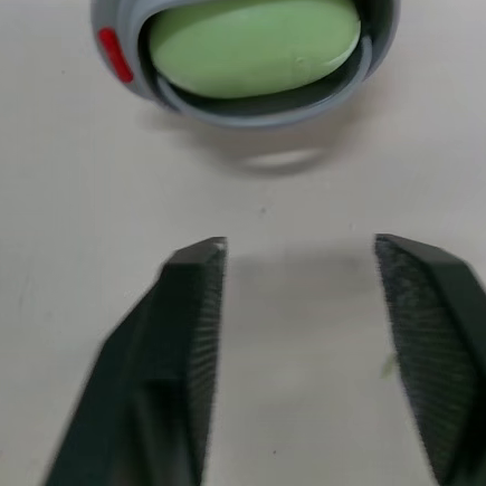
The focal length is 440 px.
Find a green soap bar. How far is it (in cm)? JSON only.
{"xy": [269, 41], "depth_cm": 9.1}
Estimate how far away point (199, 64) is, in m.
0.093
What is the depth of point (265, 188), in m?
0.124
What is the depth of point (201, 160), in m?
0.127
